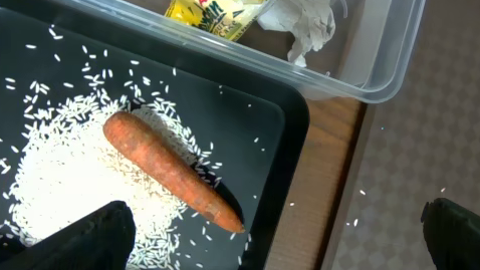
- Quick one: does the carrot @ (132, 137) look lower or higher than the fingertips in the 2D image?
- In the 2D image, the carrot @ (132, 137) appears higher than the fingertips.
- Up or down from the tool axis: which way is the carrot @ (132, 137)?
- The gripper should go down.
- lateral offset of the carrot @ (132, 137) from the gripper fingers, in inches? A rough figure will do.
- Left 4 inches.
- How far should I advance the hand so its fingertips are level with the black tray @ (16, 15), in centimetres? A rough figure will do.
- Approximately 18 centimetres.
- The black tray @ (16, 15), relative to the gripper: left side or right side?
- Left.
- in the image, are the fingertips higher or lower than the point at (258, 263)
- In the image, the fingertips appear higher than the point at (258, 263).
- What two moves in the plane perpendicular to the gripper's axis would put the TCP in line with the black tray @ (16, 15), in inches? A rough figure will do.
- Left 8 inches, up 1 inch.
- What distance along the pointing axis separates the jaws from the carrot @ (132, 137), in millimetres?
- Approximately 121 millimetres.
